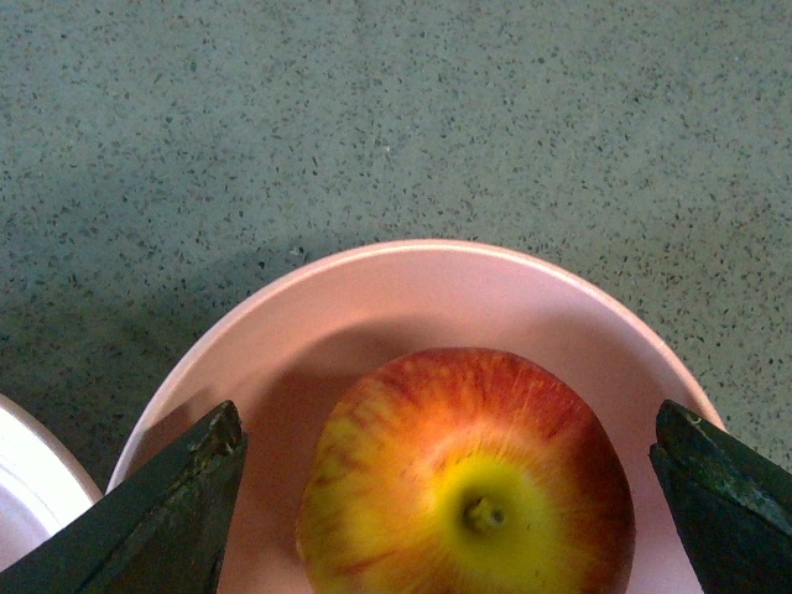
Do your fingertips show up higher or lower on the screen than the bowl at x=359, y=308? The fingertips are lower in the picture.
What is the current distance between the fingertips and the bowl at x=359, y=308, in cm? The gap is 4 centimeters.
